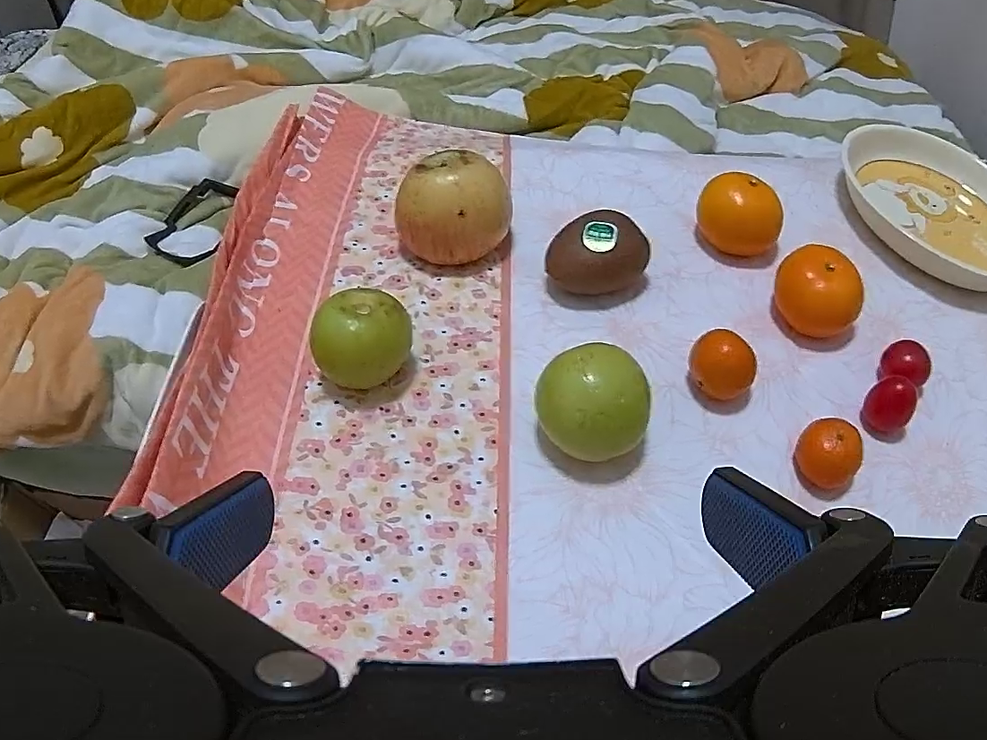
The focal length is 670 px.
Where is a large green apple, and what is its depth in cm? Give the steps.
Position in the image: (595, 397)
Edge pixels: (576, 346), (610, 459)
Size in pixels = sqrt((610 - 576)^2 + (459 - 346)^2) = 118 px
Actual size ≈ 5.5 cm
Distance = focal length * actual size / size in pixels = 670 * 5.5 / 118 = 31.2 cm
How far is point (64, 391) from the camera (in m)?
0.610
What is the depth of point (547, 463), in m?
0.326
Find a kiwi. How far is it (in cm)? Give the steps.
Position in the image: (600, 252)
Edge pixels: (557, 286), (637, 225)
Size in pixels = sqrt((637 - 557)^2 + (286 - 225)^2) = 101 px
Actual size ≈ 6.0 cm
Distance = focal length * actual size / size in pixels = 670 * 6.0 / 101 = 39.8 cm
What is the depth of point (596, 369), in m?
0.304
